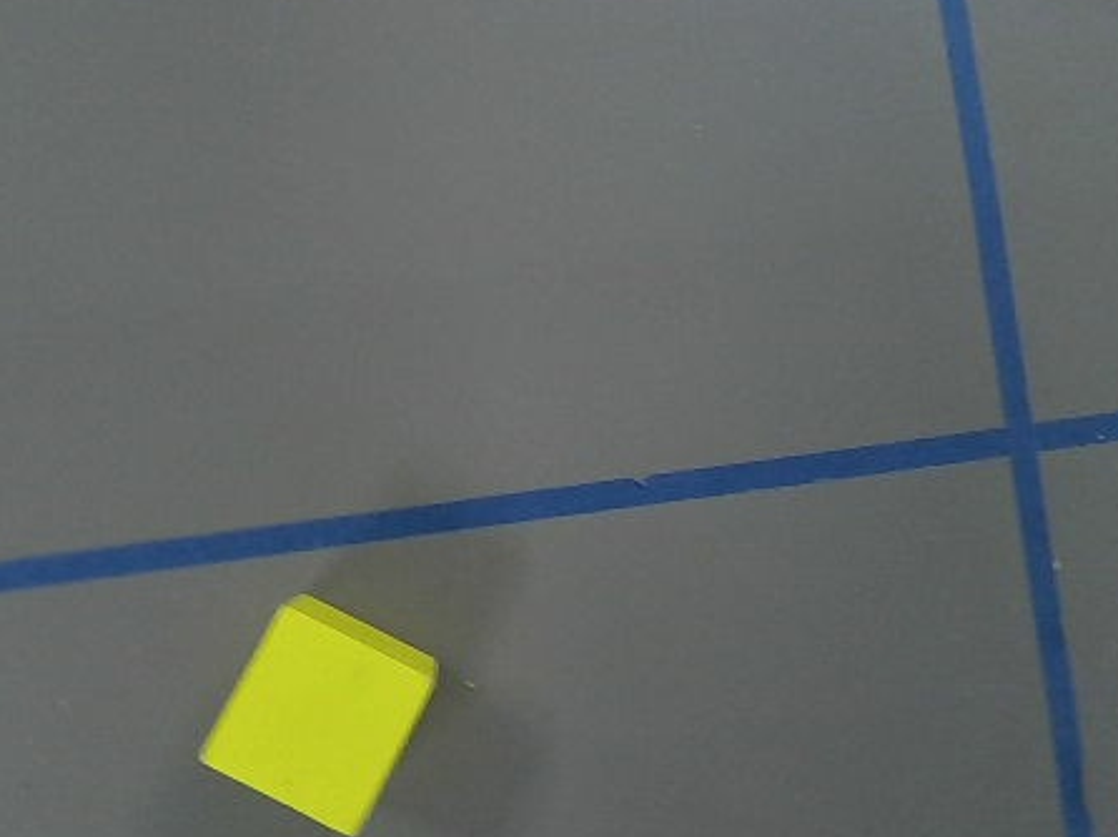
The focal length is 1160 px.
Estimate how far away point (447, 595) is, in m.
0.369
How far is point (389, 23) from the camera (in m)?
0.379
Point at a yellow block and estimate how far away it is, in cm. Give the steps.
Pixel: (327, 702)
Edge pixels: (243, 672), (400, 751)
Size in pixels = sqrt((400 - 243)**2 + (751 - 672)**2) = 176 px
True size ~ 4.8 cm
Depth = focal length * true size / size in pixels = 1160 * 4.8 / 176 = 31.6 cm
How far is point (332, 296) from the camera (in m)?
0.373
